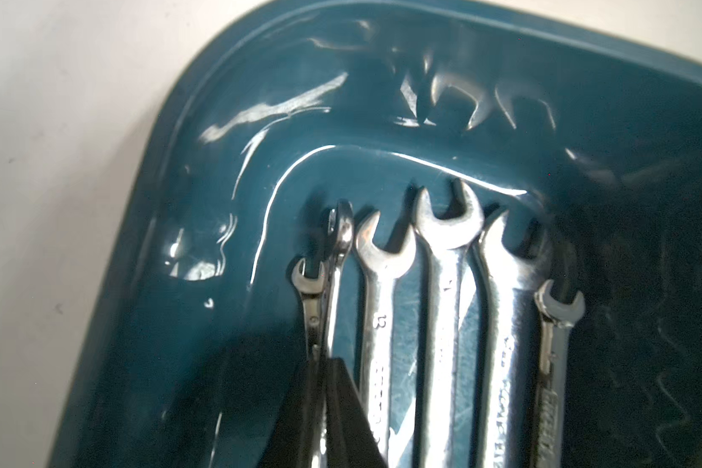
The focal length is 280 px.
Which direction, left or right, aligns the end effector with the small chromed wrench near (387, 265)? right
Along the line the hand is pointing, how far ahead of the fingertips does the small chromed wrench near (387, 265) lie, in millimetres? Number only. 28
